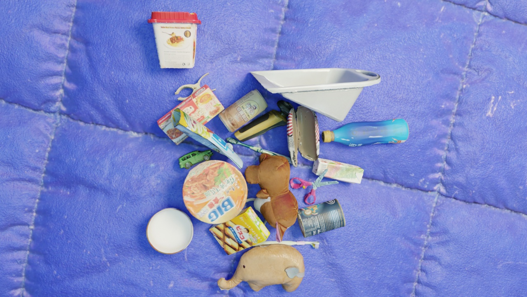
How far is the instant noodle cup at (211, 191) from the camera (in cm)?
92.6
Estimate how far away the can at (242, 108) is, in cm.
94.3
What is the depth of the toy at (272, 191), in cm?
93.5
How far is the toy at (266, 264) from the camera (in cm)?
97.3
